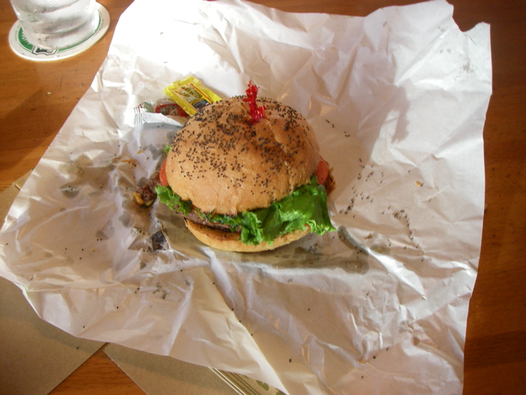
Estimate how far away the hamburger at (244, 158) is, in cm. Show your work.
Endpoints: (157, 186), (332, 186)
True span ~ 12.6 cm
Span in the image = 332 - 157 = 175 px
Focal length ~ 580 px
Depth = focal length * true span / span in the image = 580 * 12.6 / 175 = 41.8 cm
